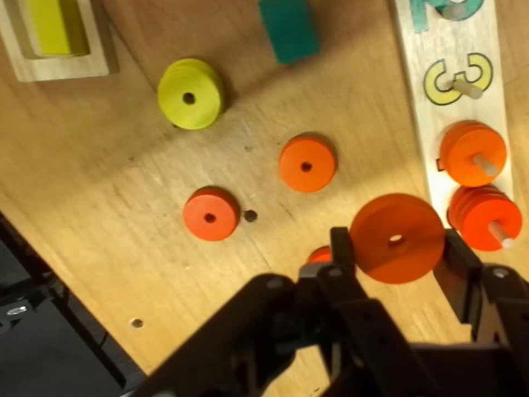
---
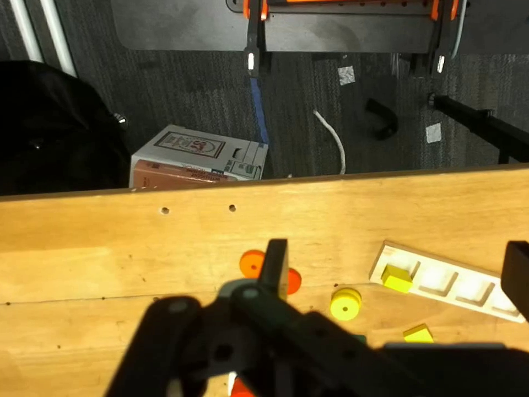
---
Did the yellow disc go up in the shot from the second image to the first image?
Yes.
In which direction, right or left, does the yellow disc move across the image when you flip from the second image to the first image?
Left.
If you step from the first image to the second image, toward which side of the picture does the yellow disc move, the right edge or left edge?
Right edge.
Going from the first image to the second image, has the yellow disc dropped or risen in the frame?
Dropped.
